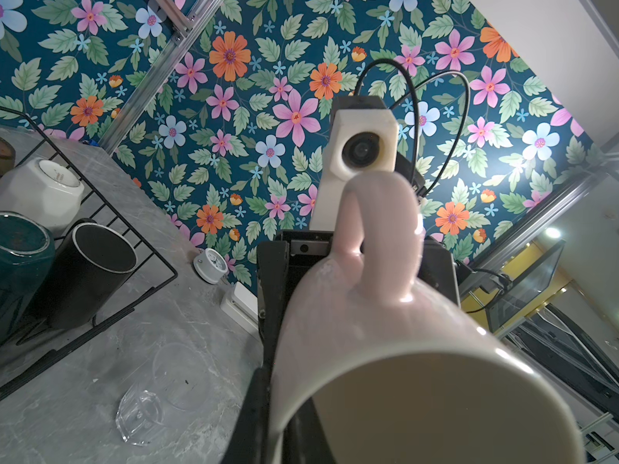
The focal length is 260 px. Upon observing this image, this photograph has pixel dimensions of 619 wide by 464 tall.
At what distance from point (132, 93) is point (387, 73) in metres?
0.715

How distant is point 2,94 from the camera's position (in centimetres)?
44.0

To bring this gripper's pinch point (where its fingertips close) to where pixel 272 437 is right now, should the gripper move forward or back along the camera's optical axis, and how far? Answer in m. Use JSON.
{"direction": "back", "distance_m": 0.030}

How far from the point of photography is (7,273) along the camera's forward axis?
185mm

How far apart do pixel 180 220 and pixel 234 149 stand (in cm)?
27.1

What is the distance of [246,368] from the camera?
1.793ft

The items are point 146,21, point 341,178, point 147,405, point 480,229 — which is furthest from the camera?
point 480,229

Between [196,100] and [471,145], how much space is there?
0.783 meters

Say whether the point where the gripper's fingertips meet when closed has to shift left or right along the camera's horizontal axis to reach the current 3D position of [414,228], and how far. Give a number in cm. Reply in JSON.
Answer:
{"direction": "right", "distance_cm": 3.8}

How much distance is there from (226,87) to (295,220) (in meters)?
0.413

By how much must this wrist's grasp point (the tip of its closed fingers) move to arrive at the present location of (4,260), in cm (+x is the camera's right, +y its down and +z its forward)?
(-23.5, -3.1, 8.9)

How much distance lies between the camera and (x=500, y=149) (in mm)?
763

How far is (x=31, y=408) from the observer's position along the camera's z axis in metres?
0.233

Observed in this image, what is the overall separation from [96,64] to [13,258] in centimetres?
59.7

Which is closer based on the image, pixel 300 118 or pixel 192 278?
pixel 192 278

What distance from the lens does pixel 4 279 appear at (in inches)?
7.29

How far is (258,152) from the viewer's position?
75.9 cm

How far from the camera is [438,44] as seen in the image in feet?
2.372

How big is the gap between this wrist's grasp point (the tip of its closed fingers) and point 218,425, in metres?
0.412

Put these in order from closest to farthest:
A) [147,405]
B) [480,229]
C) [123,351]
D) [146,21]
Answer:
1. [147,405]
2. [123,351]
3. [146,21]
4. [480,229]

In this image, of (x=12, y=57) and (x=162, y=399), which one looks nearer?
(x=162, y=399)

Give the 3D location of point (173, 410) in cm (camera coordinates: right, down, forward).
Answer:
(-19.9, 24.3, 35.5)

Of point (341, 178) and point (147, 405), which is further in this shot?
point (147, 405)

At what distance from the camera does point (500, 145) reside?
761 mm

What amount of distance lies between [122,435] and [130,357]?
9.9 cm

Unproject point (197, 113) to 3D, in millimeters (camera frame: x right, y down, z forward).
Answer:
(-336, -328, 740)

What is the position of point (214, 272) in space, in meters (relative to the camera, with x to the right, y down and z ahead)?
(-0.249, 0.098, 0.649)
